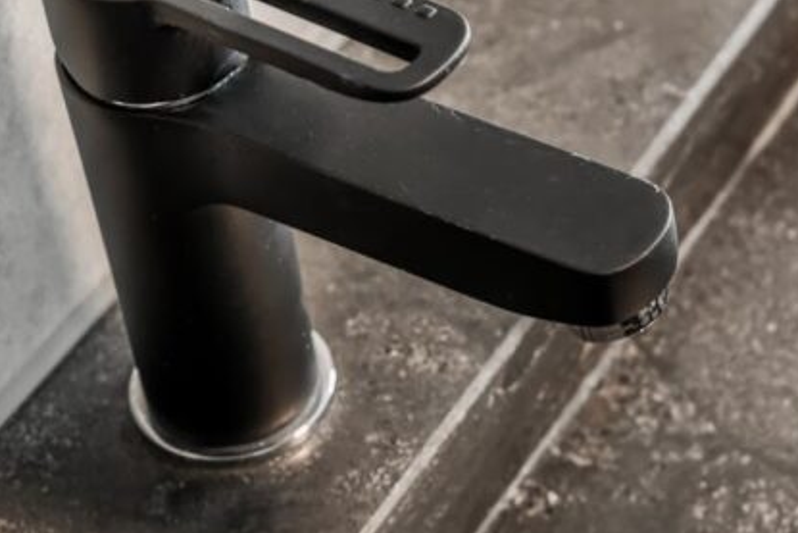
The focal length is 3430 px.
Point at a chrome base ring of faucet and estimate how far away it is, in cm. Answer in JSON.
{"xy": [258, 443], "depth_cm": 83.3}
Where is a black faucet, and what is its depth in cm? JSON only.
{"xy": [300, 160], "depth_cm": 72.9}
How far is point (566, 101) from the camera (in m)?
0.914
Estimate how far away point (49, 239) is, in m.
0.830
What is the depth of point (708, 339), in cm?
91.7
